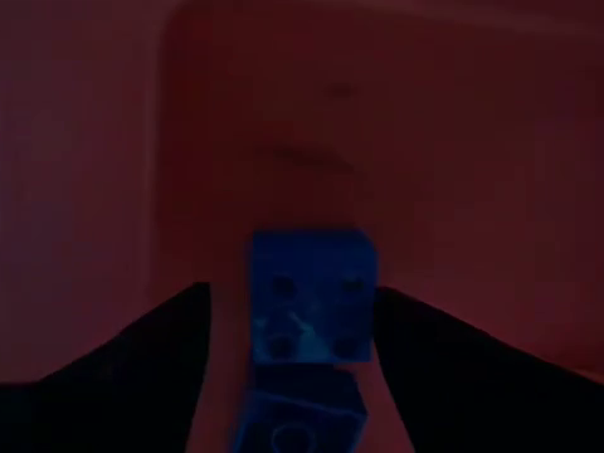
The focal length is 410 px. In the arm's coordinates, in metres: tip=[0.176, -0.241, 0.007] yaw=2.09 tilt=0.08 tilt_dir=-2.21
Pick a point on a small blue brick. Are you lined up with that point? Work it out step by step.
Small blue brick: pixel (312, 266)
Where the gripper would land: (296, 297)
Error right in the image ≈ 0.004 m
Error up in the image ≈ 0.009 m
Image right, in the arm's axes = (cos(yaw), sin(yaw)) = (cos(2.09), sin(2.09)) = (-0.496, 0.868)
Image up, in the arm's axes = (-sin(yaw), cos(yaw)) = (-0.868, -0.496)
Move = error right × image right + error up × image up = 0.004 × (-0.496, 0.868) + 0.009 × (-0.868, -0.496) = (-0.010, -0.001) m
New position = tip + move = (0.176, -0.241) + (-0.010, -0.001) = (0.166, -0.242) m
Length of the move = √((-0.010)² + (-0.001)²) = 0.010 m
Lined up (within 0.02 m)? 0.010 < 0.02, so yes
